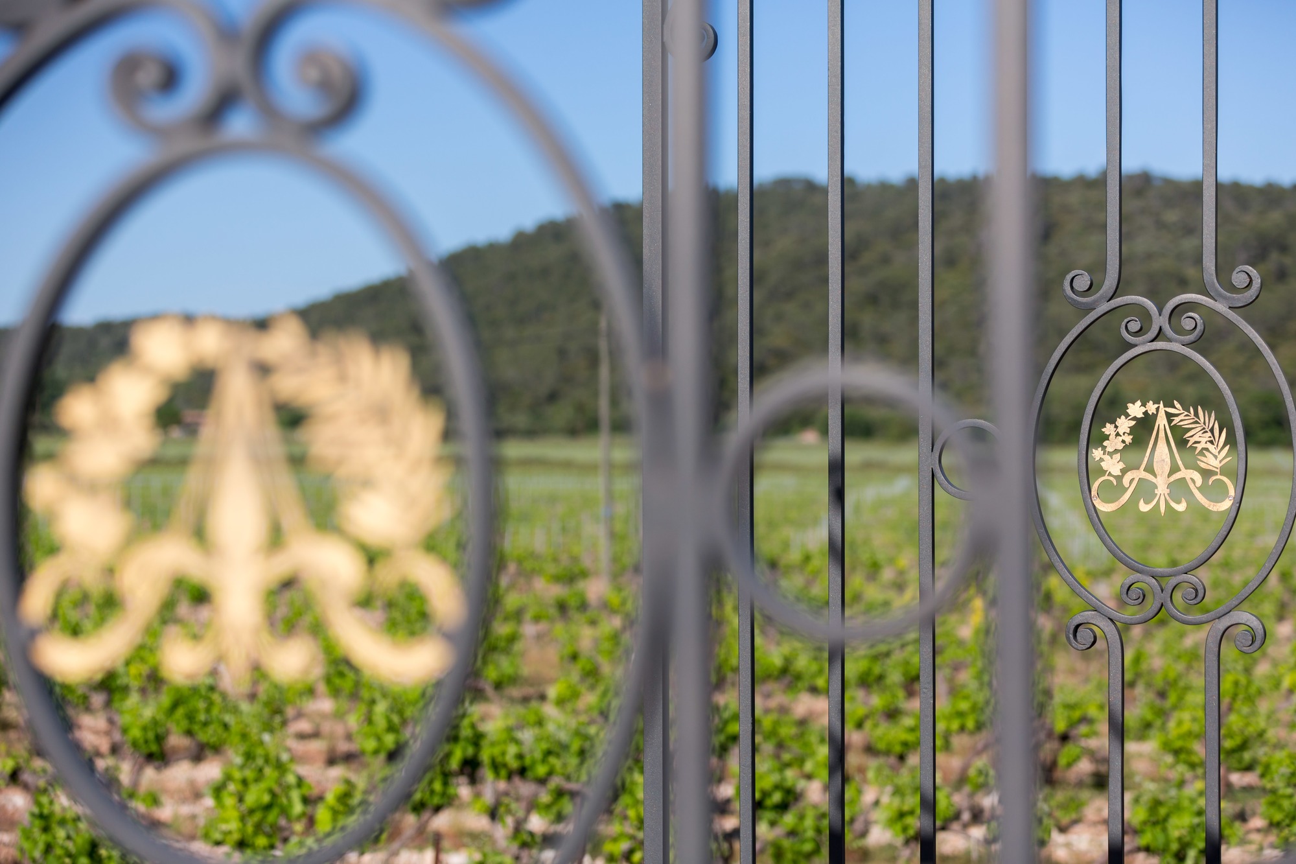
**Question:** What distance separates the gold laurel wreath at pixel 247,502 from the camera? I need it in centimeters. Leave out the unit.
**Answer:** 68.0

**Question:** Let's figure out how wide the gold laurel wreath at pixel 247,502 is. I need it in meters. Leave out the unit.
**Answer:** 0.210

